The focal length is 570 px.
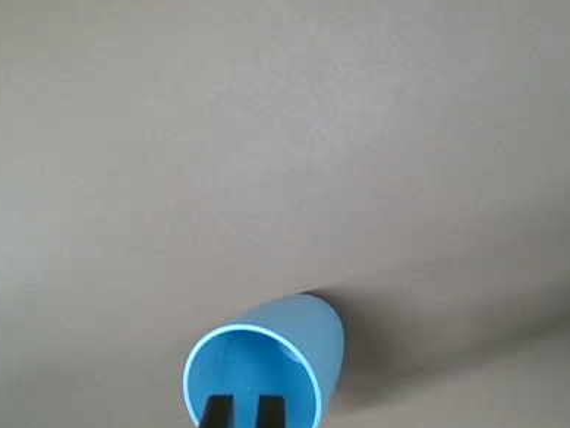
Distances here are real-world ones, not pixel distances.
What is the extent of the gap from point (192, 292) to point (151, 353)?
64 mm

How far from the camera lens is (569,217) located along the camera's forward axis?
1.081ft

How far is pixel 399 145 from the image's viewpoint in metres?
0.354

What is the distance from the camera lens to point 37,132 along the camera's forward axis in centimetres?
43.9

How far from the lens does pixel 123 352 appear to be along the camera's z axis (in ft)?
1.457

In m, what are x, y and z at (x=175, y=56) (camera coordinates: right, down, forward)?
(-0.076, -0.109, 0.393)

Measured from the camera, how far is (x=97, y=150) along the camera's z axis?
1.392 ft

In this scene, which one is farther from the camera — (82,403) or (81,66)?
(82,403)

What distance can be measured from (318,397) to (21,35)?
347mm

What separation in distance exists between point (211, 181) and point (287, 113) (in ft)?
0.238

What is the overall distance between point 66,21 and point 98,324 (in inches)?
9.11

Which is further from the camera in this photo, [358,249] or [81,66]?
[81,66]

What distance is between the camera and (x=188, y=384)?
1.016 feet

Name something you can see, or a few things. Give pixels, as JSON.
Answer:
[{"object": "cup", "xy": [254, 384]}]

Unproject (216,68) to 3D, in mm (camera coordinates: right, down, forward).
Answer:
(-47, -98, 385)

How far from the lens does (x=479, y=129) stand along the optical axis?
1.109 feet

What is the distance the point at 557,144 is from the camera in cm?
32.6

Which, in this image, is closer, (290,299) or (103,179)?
(290,299)
